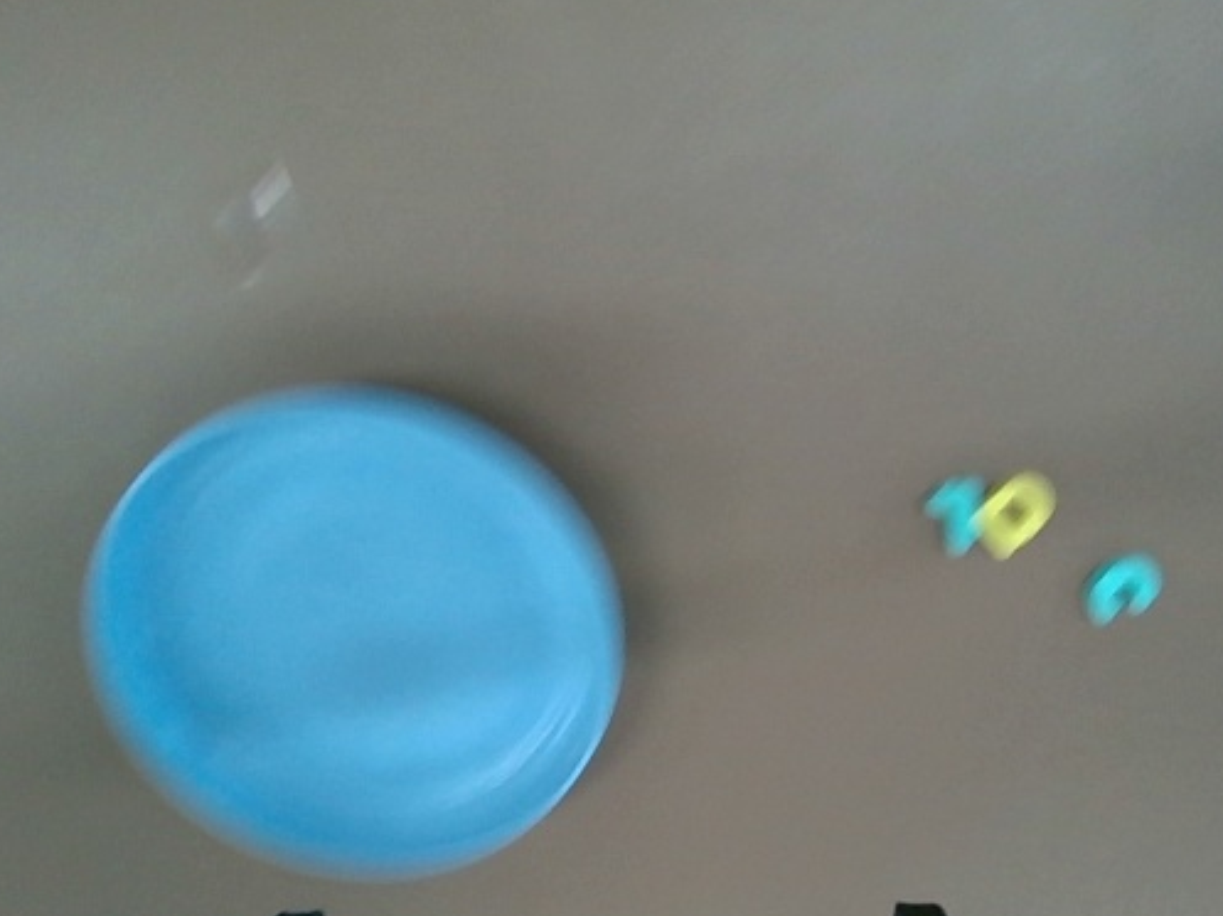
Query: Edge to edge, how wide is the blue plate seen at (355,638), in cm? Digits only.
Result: 20.1
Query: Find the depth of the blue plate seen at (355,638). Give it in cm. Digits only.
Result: 38.0
